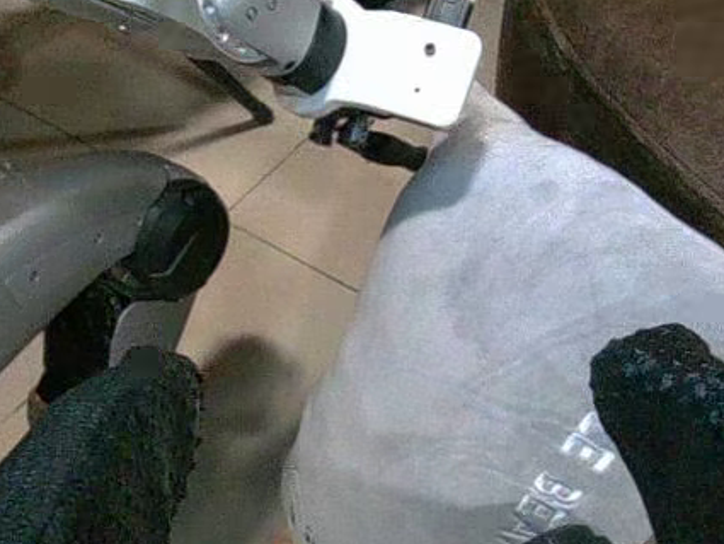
Farther one, point (x=167, y=464) or point (x=224, y=150)?
Point (x=224, y=150)
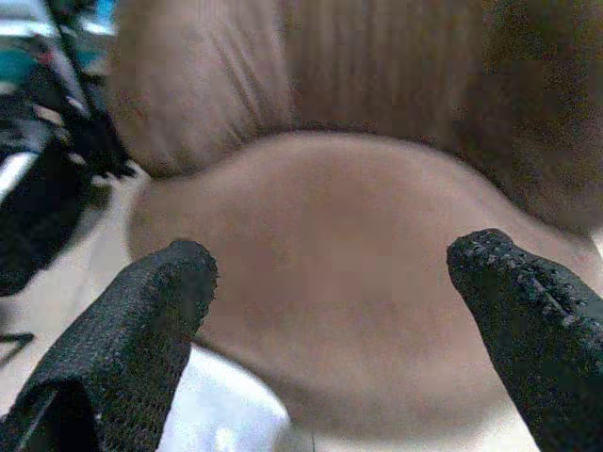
Farther one, point (x=397, y=421) or point (x=493, y=316)?
Point (x=397, y=421)
